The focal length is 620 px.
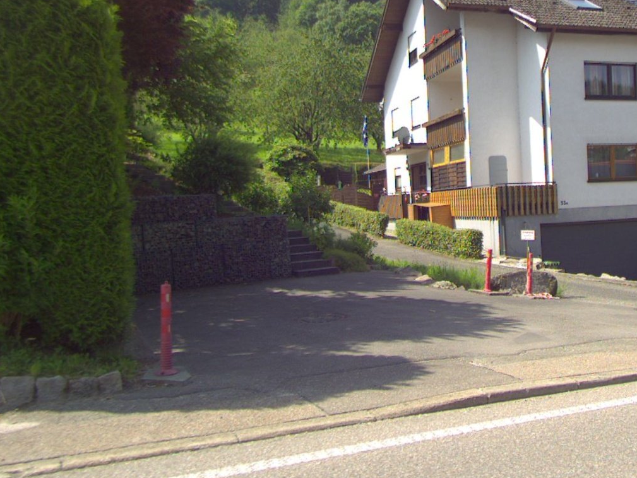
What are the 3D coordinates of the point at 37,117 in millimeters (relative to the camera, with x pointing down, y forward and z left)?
(-1023, 5837, 2395)

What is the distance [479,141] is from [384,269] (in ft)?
32.4

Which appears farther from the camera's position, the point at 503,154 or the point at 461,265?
the point at 503,154

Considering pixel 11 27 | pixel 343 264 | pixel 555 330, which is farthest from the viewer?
pixel 343 264

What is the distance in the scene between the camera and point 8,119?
5.77 m

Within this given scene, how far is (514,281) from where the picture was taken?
455 inches

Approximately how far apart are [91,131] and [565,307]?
6.87m

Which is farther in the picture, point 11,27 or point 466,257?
point 466,257

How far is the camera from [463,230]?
62.8 ft

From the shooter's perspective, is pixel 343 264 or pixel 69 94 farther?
pixel 343 264

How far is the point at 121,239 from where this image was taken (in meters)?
6.41

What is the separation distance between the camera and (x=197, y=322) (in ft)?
27.3

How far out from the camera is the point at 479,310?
874 cm

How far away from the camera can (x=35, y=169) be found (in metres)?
5.85

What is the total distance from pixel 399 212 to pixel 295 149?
47.6 ft

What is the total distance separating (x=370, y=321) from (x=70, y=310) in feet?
11.3

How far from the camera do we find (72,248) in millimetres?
6001

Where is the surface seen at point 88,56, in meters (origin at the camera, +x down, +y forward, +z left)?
(-1.57, 5.92, 2.02)

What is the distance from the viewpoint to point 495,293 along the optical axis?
1046 cm

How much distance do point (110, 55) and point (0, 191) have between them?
1536 millimetres

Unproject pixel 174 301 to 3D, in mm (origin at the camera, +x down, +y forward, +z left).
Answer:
(955, 10537, 2248)

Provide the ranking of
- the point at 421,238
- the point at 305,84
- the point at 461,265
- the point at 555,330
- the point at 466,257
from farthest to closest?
the point at 305,84 > the point at 421,238 > the point at 466,257 > the point at 461,265 > the point at 555,330

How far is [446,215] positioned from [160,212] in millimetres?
13643
